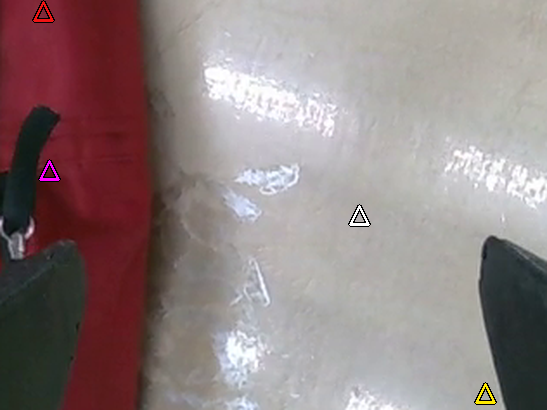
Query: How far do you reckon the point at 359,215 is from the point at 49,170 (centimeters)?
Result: 14.1 cm.
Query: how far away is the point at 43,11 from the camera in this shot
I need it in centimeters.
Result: 28.7 cm.
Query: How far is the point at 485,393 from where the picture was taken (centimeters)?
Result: 30.3 cm.
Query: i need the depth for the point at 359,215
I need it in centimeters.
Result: 32.3 cm.
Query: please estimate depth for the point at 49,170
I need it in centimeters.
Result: 28.1 cm.
